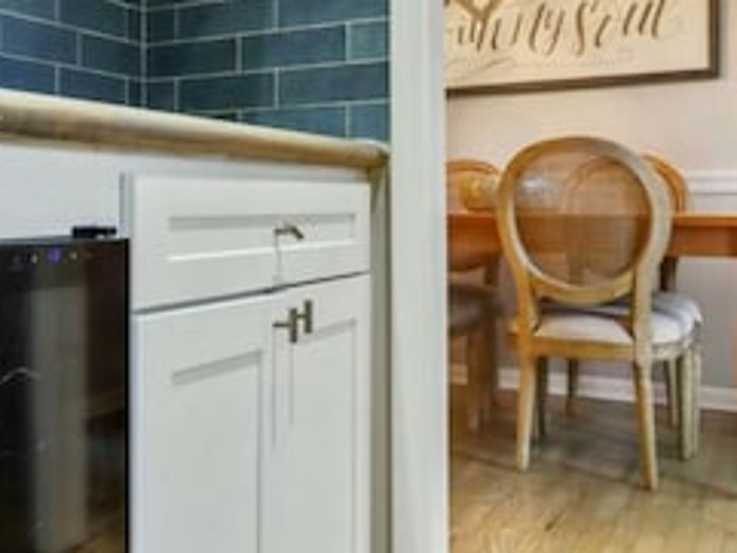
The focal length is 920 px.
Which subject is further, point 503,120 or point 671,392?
point 503,120

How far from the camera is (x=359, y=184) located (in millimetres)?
1699

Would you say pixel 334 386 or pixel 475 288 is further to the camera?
pixel 475 288

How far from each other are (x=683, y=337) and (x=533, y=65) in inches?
59.1

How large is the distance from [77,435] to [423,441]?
0.94m

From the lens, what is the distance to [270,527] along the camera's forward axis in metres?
1.38

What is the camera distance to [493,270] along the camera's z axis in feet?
11.2

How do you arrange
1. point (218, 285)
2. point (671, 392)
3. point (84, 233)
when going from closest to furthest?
point (84, 233) → point (218, 285) → point (671, 392)

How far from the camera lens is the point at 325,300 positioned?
1.54 metres

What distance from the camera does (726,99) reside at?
3875 mm

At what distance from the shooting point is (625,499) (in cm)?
282

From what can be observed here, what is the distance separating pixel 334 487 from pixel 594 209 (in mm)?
1501

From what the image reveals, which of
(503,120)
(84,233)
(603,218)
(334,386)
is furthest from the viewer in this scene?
(503,120)

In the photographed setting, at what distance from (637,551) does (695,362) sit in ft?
3.20

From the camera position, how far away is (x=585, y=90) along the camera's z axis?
401cm

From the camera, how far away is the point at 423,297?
1.75m

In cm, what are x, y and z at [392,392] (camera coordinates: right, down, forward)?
(3, 21, 177)

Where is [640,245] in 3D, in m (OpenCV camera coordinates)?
(0.71, -0.10, 2.82)

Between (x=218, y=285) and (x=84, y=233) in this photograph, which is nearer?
(x=84, y=233)

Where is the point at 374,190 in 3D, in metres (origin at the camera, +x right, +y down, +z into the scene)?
(0.00, -0.16, 1.75)

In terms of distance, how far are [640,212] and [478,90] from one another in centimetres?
152

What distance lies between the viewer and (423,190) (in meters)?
1.73

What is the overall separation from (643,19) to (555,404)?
154cm
